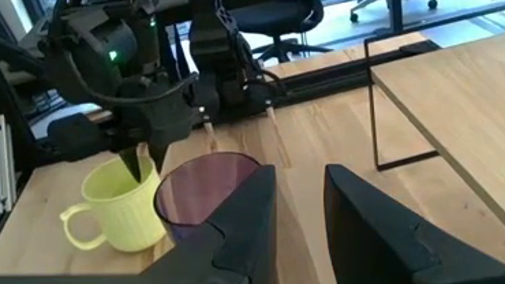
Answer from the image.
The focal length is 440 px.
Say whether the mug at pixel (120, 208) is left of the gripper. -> Yes.
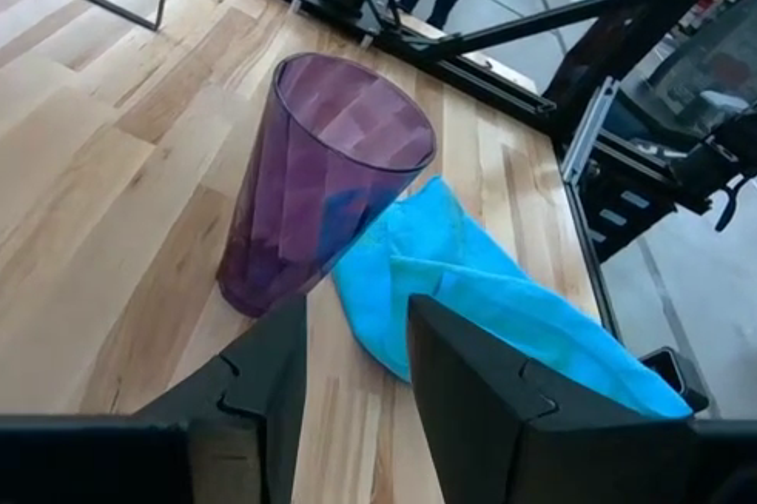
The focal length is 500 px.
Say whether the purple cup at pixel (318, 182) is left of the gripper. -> Yes.
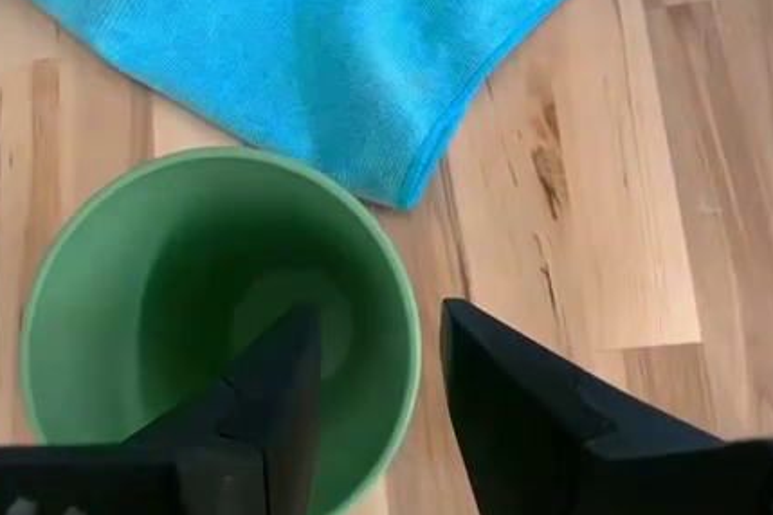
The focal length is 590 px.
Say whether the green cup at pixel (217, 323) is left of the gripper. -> Yes.
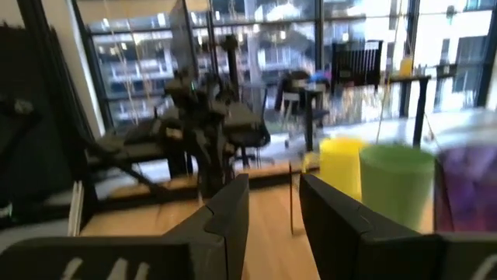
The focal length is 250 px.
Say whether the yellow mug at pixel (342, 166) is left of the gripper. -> No.
